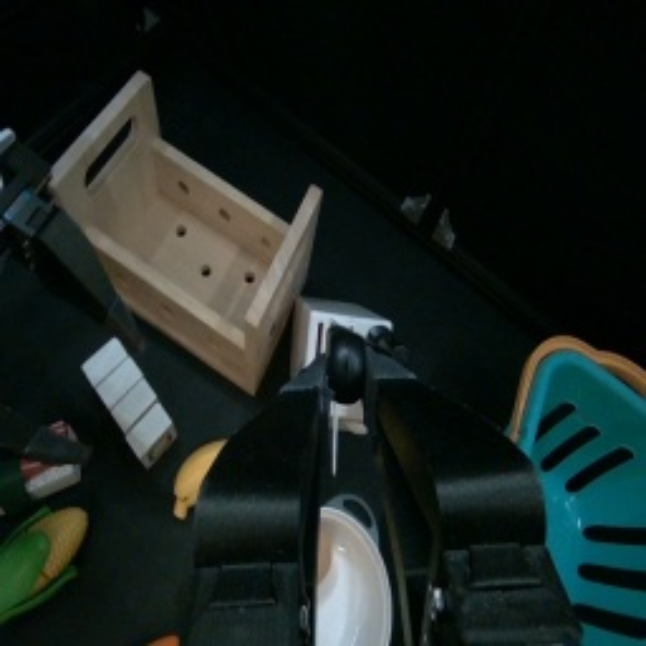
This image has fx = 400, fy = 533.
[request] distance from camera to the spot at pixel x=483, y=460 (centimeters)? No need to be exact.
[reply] 8
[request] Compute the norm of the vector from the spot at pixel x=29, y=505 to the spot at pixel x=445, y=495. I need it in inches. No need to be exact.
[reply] 16
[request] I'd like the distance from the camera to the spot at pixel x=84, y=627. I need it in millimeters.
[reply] 340
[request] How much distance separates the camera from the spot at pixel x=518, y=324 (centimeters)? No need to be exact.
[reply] 53
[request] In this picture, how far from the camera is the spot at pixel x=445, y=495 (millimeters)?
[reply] 73
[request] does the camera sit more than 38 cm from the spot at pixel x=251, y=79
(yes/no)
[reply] Yes.
